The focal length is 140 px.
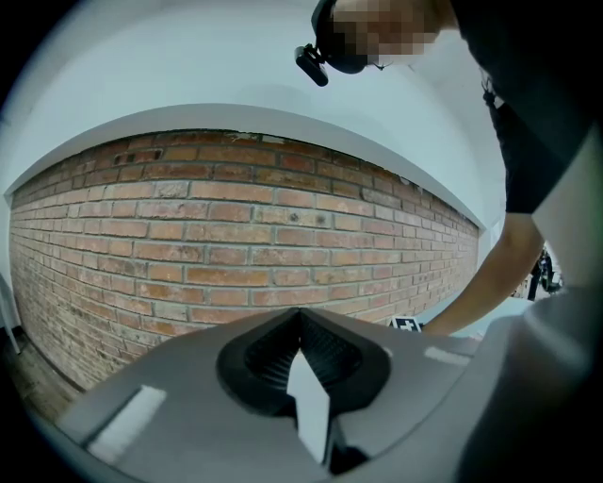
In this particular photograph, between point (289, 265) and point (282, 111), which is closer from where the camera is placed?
point (282, 111)

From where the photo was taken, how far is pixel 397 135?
1.200 feet

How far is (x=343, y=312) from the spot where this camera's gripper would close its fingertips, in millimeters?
426

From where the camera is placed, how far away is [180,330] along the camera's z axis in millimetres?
302

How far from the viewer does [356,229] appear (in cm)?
47.1

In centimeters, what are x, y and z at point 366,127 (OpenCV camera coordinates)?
(18.8, -32.5, 32.1)

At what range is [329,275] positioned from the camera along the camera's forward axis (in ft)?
1.442

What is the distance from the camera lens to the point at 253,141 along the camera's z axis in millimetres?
368

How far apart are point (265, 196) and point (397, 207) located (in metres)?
0.544

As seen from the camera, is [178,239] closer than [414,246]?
Yes

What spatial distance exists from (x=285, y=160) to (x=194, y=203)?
0.953ft

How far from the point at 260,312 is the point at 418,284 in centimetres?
77.0

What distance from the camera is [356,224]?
47.1 cm

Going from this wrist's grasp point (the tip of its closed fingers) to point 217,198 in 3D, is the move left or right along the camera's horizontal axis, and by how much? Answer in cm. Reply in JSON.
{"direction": "left", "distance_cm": 23.3}

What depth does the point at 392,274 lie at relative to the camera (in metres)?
0.529

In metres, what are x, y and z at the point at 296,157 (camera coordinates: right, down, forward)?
(-0.012, -0.264, 0.407)

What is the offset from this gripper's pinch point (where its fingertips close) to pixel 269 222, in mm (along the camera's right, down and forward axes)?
(-92, -106, 276)

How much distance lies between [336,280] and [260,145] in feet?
1.605

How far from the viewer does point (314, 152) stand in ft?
1.391

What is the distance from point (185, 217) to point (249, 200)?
0.183 metres

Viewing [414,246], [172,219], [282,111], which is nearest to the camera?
[282,111]

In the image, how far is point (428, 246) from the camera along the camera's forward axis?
0.625m

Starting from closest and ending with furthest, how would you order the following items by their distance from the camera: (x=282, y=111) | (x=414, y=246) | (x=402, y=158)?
1. (x=282, y=111)
2. (x=402, y=158)
3. (x=414, y=246)

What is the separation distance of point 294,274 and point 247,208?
9.04 inches

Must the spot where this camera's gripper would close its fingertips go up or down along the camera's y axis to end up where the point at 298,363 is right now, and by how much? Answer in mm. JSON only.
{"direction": "down", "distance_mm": 328}

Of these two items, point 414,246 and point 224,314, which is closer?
point 224,314

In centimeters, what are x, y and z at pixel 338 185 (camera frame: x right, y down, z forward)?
(13.0, -18.8, 45.1)
